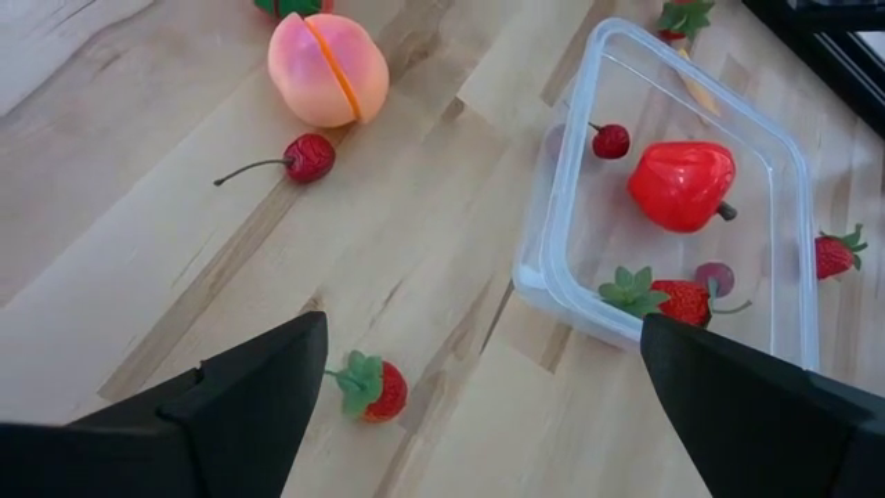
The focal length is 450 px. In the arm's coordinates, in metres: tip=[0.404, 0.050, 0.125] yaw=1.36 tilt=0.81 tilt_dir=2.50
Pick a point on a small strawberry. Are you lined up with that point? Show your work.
Small strawberry: at (374, 390)
Spot straight below the gripper: (380, 373)
Offset right in the picture ~ -0.001 m
Offset up in the picture ~ -0.007 m
Picture right, in the arm's axes = (cos(yaw), sin(yaw)) = (cos(1.36), sin(1.36)) = (0.209, 0.978)
Picture up, in the arm's axes = (-sin(yaw), cos(yaw)) = (-0.978, 0.209)
Move = offset right * picture right + offset up * picture up = -0.001 * (0.209, 0.978) + (-0.007) * (-0.978, 0.209) = (0.007, -0.002) m
New position = tip + move = (0.404, 0.050) + (0.007, -0.002) = (0.411, 0.048) m
Length of the move = sqrt(0.007**2 + (-0.002)**2) = 0.007 m
Lined up (within 0.02 m)? 0.007 < 0.02, so yes
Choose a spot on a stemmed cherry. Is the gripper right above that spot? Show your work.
Stemmed cherry: at (307, 157)
Spot straight below the gripper: (380, 373)
Offset right in the picture ~ -0.041 m
Offset up in the picture ~ 0.096 m
Picture right, in the arm's axes = (cos(yaw), sin(yaw)) = (cos(1.36), sin(1.36)) = (0.209, 0.978)
Picture up, in the arm's axes = (-sin(yaw), cos(yaw)) = (-0.978, 0.209)
Move = offset right * picture right + offset up * picture up = -0.041 * (0.209, 0.978) + 0.096 * (-0.978, 0.209) = (-0.102, -0.020) m
New position = tip + move = (0.404, 0.050) + (-0.102, -0.020) = (0.302, 0.030) m
Length of the move = sqrt((-0.102)**2 + (-0.020)**2) = 0.104 m
Lined up (within 0.02 m)? 0.104 >= 0.02, so no
